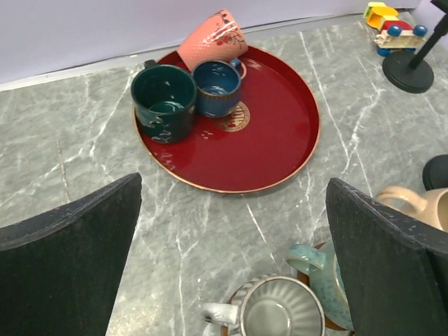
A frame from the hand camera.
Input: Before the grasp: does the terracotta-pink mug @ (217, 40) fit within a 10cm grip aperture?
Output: Yes
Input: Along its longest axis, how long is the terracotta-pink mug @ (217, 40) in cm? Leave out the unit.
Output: 10.4
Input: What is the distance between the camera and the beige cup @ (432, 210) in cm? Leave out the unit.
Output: 34.5
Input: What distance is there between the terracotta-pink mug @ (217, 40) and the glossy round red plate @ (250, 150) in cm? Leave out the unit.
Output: 18.4
